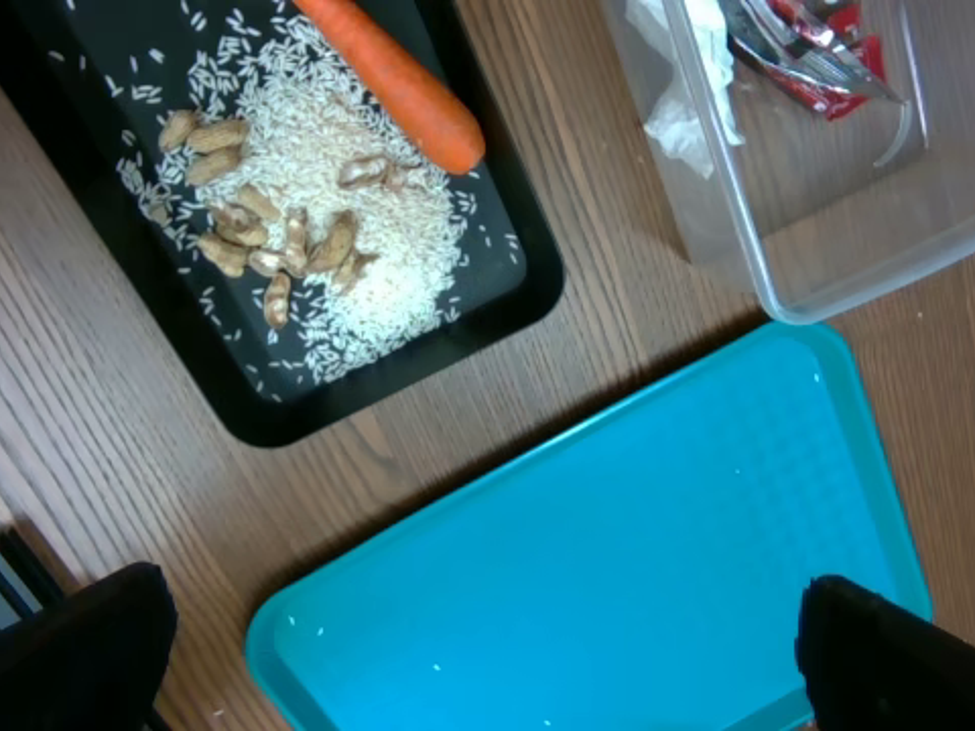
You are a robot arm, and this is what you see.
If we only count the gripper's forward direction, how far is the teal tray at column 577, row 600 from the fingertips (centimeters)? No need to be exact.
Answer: It's 25 centimeters.
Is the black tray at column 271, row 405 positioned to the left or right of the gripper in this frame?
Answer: Left, as far as I can tell.
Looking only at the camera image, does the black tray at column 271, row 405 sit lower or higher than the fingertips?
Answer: The black tray at column 271, row 405 is higher in the camera image.
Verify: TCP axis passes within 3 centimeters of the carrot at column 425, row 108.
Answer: nope
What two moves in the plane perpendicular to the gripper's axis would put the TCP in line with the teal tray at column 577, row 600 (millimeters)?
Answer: Go 59 millimeters to the right and 254 millimeters down.
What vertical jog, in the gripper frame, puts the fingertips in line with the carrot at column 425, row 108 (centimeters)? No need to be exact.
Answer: The gripper's vertical error to the carrot at column 425, row 108, expressed in its own frame, is 5 centimeters up.
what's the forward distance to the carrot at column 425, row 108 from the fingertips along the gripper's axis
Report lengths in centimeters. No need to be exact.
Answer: That'd be 26 centimeters.
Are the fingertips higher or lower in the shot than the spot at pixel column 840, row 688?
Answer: In the shot, the fingertips appear higher than the spot at pixel column 840, row 688.
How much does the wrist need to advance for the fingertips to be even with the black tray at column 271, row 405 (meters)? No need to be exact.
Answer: It's 0.24 meters.
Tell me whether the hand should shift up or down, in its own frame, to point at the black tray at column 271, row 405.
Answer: Move the gripper down.
